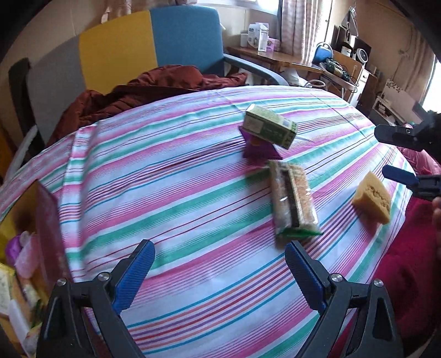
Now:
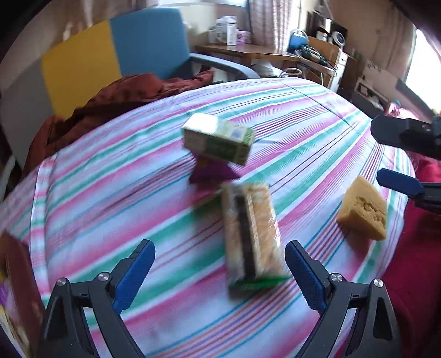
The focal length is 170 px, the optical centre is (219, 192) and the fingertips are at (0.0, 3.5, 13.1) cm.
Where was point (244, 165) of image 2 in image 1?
[286, 149]
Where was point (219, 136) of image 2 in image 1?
[274, 123]
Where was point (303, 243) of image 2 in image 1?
[327, 215]
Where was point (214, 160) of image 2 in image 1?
[266, 141]
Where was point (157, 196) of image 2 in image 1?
[214, 163]
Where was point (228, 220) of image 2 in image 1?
[276, 185]
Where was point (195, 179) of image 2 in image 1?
[248, 154]
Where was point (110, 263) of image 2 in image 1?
[166, 214]
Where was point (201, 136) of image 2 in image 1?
[261, 120]
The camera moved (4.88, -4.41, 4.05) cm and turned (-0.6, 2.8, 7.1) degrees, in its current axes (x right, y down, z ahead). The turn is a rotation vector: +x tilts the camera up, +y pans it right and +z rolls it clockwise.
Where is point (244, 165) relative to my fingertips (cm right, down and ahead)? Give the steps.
Same point in image 1: (286, 149)
Lens distortion: too large to triangulate
Estimated depth ≈ 17.3 cm
Right of the camera ≈ 2.5 cm
Down from the camera ≈ -2.9 cm
From the fingertips = (right, down, depth) − fingertips = (2.5, -2.9, 17.3) − (0.0, 3.5, 13.1) = (2.5, -6.4, 4.2) cm
Between the fingers? no
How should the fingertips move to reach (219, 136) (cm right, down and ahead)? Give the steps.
Same point in image 1: (274, 123)
Lens distortion: too large to triangulate
Estimated depth ≈ 15.5 cm
Right of the camera ≈ 0.0 cm
Down from the camera ≈ -5.3 cm
From the fingertips = (right, down, depth) − fingertips = (0.0, -5.3, 15.5) − (0.0, 3.5, 13.1) = (0.0, -8.8, 2.4) cm
Between the fingers? no
